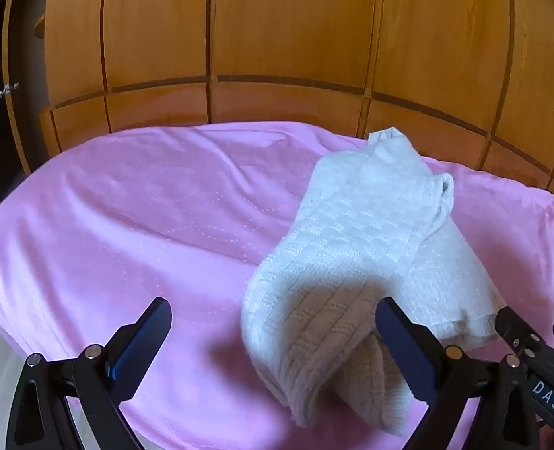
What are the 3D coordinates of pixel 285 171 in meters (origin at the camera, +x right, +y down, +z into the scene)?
(0.014, -0.093, 0.428)

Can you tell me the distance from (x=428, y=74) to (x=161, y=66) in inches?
26.90

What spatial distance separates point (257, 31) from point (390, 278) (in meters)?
0.584

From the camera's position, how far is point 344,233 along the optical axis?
0.253m

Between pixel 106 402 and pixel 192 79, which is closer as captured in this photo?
pixel 106 402

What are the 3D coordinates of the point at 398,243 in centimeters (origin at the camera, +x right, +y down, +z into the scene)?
(13.7, 2.0, 25.6)

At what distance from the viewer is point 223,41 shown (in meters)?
0.481

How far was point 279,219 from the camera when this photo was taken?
1.109 ft

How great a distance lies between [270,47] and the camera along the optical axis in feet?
1.571

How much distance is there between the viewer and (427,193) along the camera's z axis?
315 mm

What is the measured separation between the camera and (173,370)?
174 millimetres

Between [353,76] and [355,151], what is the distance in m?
0.225

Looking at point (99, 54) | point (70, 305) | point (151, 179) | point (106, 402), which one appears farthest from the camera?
point (99, 54)

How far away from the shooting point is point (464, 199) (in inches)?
16.22

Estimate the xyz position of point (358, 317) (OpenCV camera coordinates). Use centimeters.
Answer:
(5.5, 6.2, 15.4)

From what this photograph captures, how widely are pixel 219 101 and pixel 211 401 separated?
63.1 cm

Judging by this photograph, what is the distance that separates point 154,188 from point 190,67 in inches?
15.10

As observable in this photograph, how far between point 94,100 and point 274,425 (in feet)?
3.131

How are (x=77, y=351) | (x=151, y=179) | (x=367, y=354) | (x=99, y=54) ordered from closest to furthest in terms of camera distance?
(x=367, y=354) → (x=77, y=351) → (x=151, y=179) → (x=99, y=54)

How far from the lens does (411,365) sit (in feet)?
0.232

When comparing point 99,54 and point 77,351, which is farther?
point 99,54

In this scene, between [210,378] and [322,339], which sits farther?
[210,378]

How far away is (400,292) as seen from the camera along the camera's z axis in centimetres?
20.8
